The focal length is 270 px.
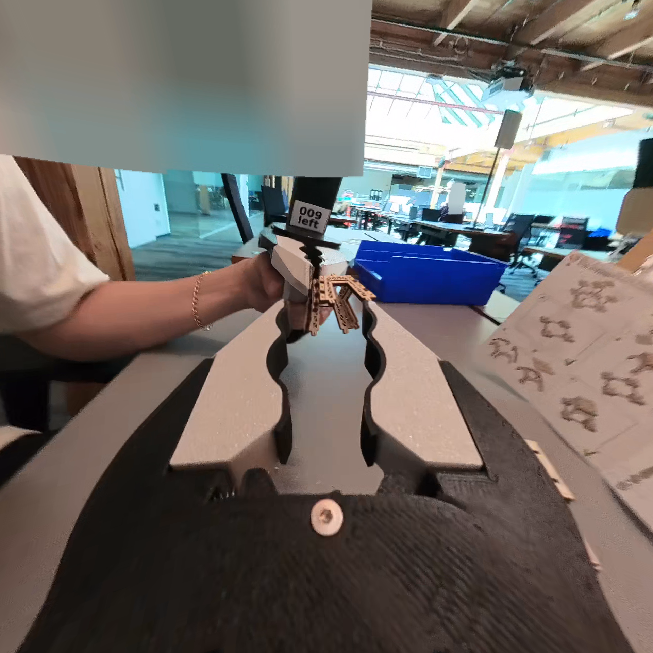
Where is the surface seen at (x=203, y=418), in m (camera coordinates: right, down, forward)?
(-0.032, 0.024, 0.072)

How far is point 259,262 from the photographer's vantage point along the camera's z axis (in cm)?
26.0

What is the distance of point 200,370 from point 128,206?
4.753 metres

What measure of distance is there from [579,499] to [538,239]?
550.5 centimetres

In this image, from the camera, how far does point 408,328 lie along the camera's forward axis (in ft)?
1.582

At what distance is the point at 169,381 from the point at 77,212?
630mm

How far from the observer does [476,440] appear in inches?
2.64

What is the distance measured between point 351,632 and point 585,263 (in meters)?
0.403

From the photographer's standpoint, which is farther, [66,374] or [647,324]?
[66,374]

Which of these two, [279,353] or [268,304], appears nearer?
[279,353]

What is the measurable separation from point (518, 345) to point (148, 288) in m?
0.449

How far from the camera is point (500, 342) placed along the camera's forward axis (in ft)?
1.155

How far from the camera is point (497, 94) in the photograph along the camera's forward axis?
13.465ft

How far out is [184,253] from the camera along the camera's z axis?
3.772 meters

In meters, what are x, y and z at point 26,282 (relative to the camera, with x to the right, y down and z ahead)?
(-0.296, -0.043, 0.270)

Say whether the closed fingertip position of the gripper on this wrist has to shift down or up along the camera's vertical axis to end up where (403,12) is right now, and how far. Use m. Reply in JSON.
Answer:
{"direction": "up", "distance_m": 4.358}

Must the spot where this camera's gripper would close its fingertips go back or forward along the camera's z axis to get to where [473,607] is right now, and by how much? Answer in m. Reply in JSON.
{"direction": "back", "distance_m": 0.113}

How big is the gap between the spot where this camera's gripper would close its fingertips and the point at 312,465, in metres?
0.139

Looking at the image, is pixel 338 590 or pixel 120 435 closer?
pixel 338 590

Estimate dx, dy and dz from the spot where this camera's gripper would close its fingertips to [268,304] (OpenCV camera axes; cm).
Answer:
(-6.3, -1.0, 14.7)

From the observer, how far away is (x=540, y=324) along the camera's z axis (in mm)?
322

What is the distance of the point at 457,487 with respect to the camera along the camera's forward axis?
58 millimetres

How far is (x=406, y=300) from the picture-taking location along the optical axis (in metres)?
0.600

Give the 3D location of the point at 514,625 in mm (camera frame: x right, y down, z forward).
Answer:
(26, 42, 38)

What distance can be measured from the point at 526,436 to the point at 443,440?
0.273 m

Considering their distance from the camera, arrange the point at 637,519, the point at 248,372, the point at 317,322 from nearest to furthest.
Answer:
the point at 248,372 → the point at 317,322 → the point at 637,519

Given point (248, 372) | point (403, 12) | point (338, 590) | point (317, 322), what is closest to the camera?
point (338, 590)
